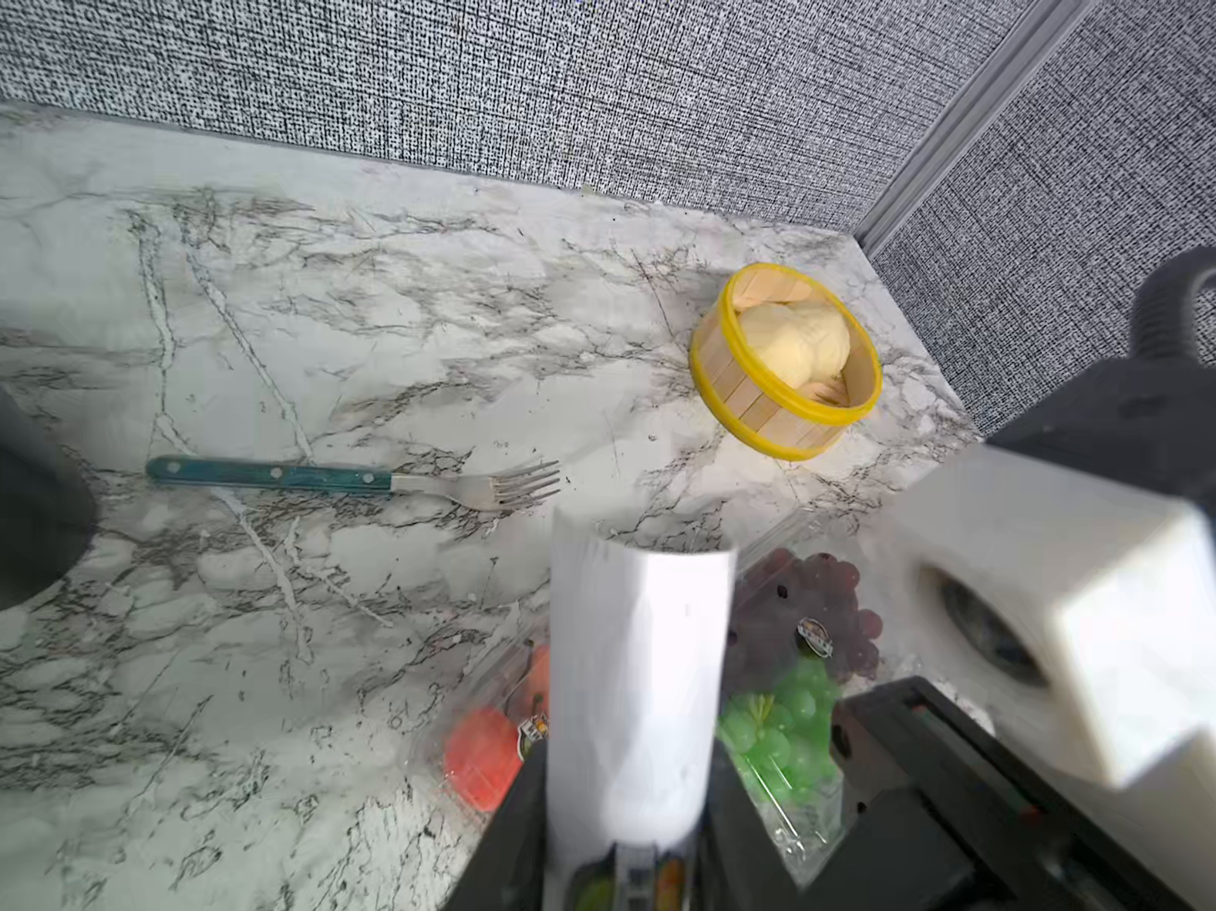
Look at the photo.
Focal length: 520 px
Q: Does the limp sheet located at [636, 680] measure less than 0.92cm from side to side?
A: nope
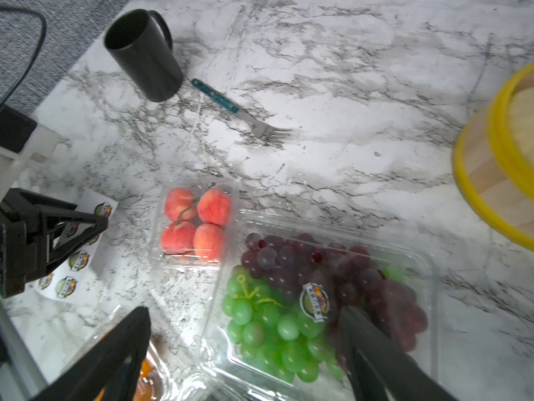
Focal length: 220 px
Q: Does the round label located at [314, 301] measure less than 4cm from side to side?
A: yep
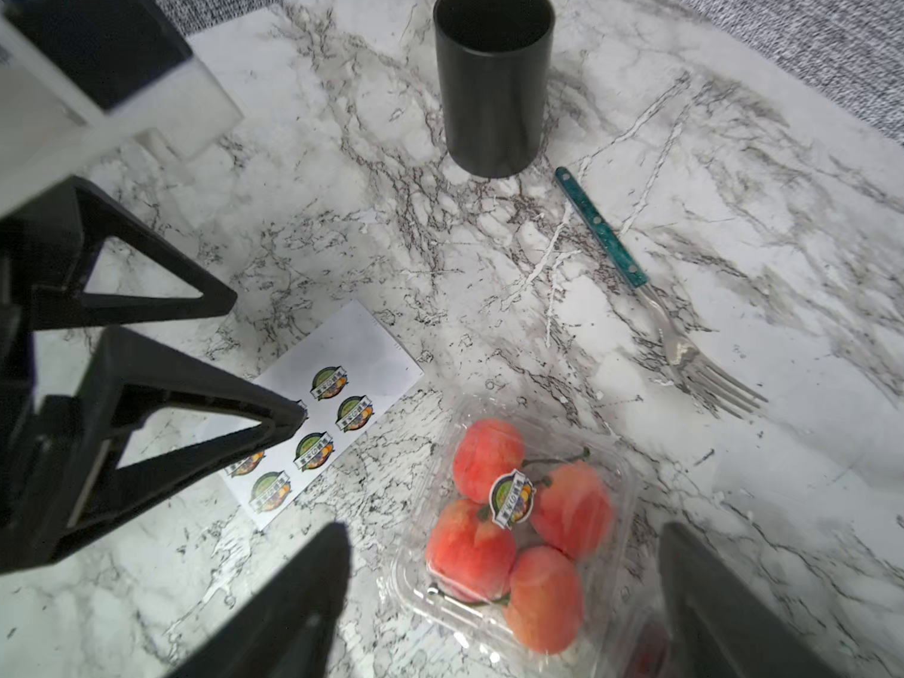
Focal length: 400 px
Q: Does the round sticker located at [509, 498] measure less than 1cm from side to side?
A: nope
